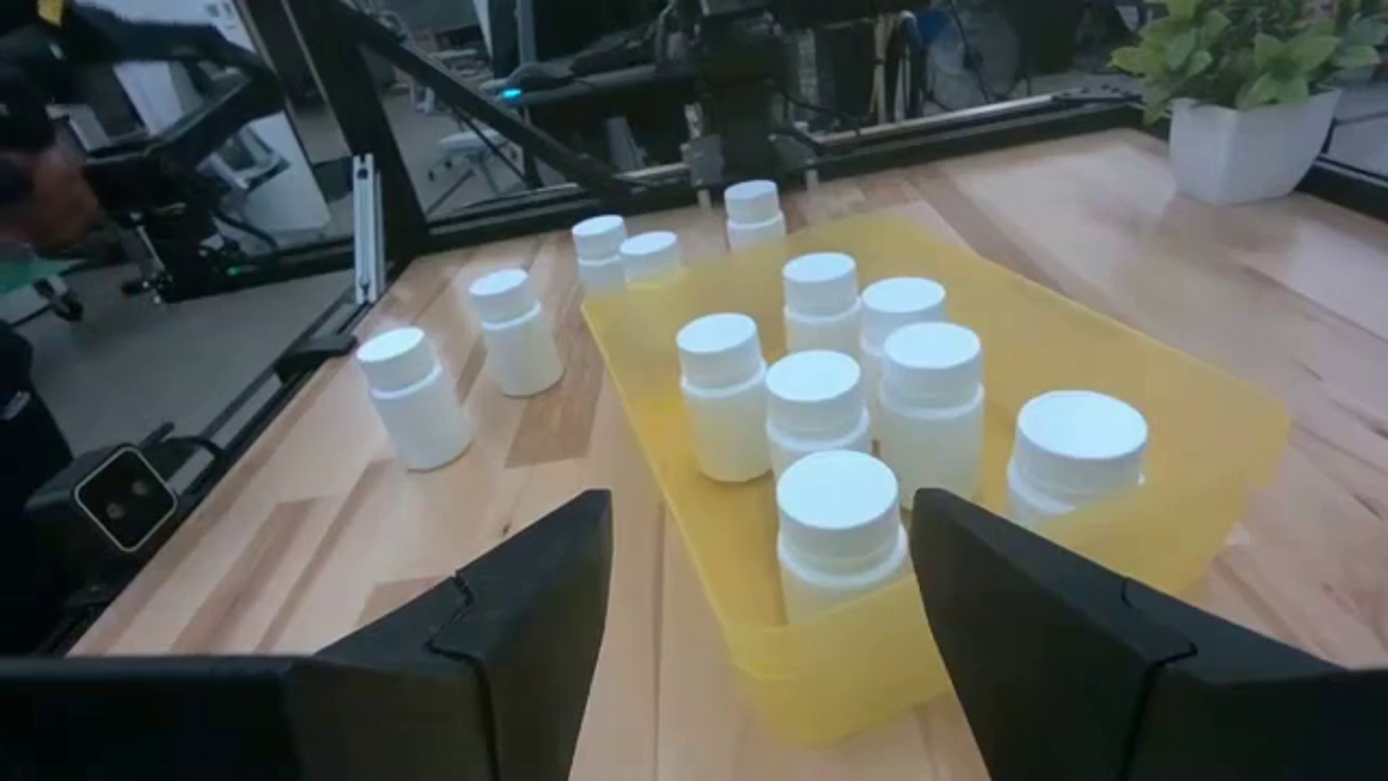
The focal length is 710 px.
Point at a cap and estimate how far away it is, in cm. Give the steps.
Position in the image: (820, 274)
Edge pixels: (786, 285), (855, 285)
Size in the image = 855 − 786 = 69 px
True size ≈ 3.3 cm
Distance = focal length × true size ÷ size in the image = 710 × 3.3 ÷ 69 = 34.0 cm
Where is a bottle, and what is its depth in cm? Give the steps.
Position in the image: (933, 372)
Edge pixels: (881, 416), (983, 416)
Size in the image = 983 − 881 = 102 px
True size ≈ 3.8 cm
Distance = focal length × true size ÷ size in the image = 710 × 3.8 ÷ 102 = 26.5 cm
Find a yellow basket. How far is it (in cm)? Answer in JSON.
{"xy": [836, 671], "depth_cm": 19.6}
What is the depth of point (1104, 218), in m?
0.512
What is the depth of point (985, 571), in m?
0.082
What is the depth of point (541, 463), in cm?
37.5
